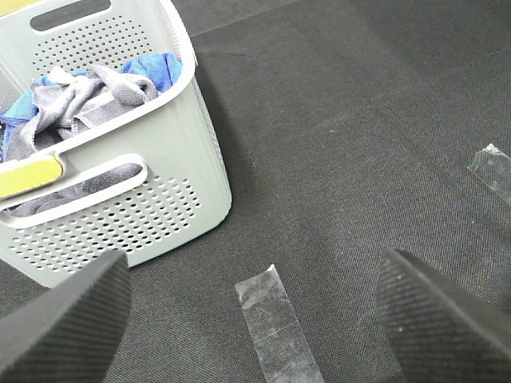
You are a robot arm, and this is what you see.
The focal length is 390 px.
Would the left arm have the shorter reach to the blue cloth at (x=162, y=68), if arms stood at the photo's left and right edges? yes
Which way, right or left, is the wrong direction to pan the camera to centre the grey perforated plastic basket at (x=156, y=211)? right
